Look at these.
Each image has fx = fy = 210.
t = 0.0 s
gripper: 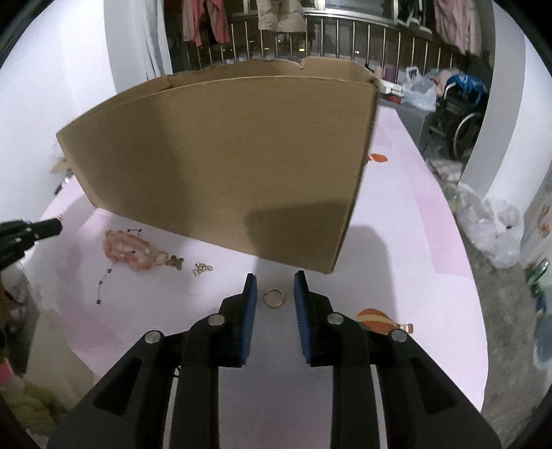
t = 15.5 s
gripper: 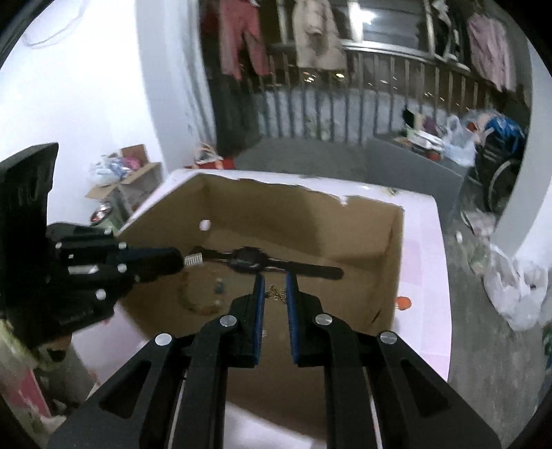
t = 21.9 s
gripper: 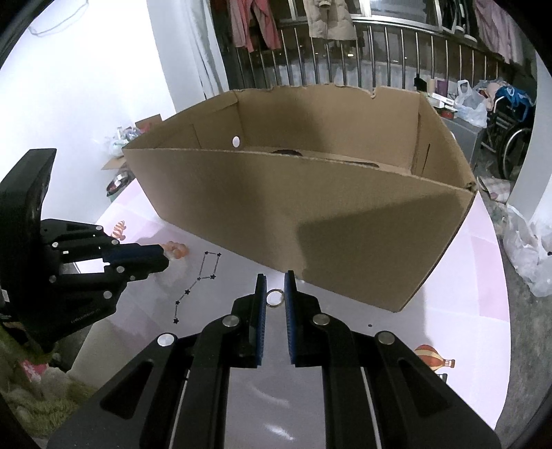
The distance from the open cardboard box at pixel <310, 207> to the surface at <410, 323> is 119 millimetres.
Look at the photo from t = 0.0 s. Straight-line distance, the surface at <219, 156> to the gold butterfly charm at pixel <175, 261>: 95 millimetres.
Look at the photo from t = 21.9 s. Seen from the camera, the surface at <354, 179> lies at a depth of 77 millimetres.
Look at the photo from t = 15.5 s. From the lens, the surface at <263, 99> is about 2030 millimetres away.
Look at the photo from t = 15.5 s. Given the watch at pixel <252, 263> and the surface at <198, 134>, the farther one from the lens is the surface at <198, 134>.
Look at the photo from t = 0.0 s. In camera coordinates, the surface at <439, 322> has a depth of 100 millimetres.
